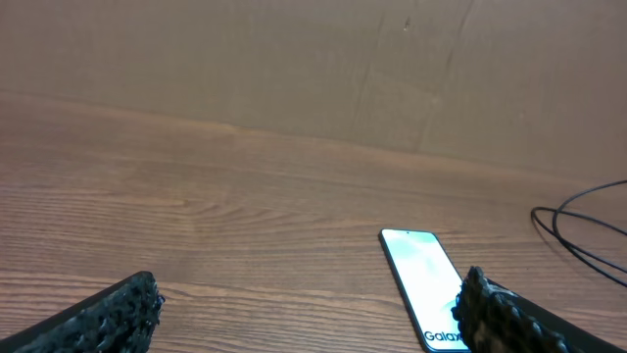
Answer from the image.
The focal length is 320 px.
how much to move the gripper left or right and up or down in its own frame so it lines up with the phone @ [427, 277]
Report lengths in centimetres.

right 12.1 centimetres and down 17.3 centimetres

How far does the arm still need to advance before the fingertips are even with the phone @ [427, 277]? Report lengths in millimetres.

186 millimetres

